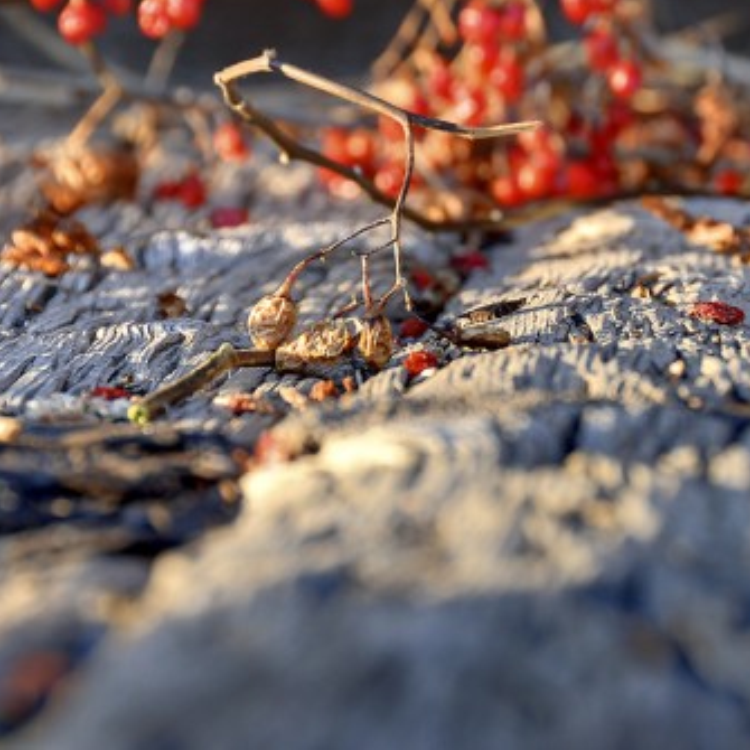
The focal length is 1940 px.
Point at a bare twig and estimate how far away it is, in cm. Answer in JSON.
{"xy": [366, 104], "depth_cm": 26.5}
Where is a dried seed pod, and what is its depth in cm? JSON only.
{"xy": [316, 348], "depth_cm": 26.8}
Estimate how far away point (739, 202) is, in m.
0.350
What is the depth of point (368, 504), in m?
0.217
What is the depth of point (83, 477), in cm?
23.0
